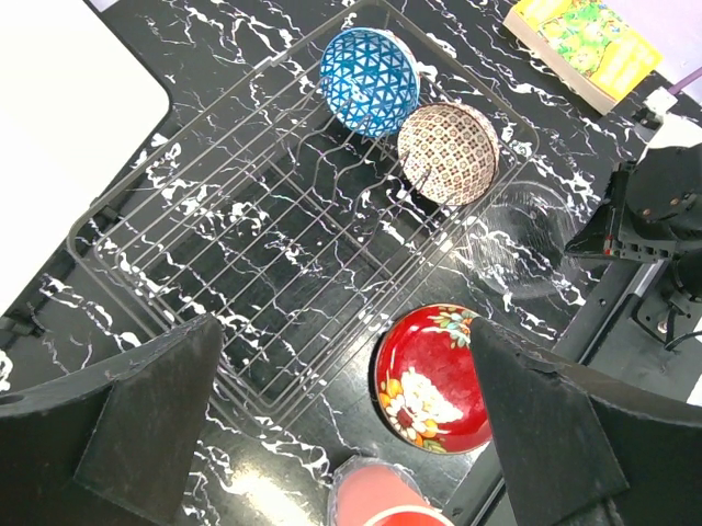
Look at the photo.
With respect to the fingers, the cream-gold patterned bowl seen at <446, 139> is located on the right.
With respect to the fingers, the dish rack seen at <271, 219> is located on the left.
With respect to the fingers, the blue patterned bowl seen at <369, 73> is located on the right.
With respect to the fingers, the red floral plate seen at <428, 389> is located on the right.
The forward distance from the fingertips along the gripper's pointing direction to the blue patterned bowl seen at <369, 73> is 36.7 cm.
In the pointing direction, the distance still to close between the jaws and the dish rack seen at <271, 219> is 28.3 cm.
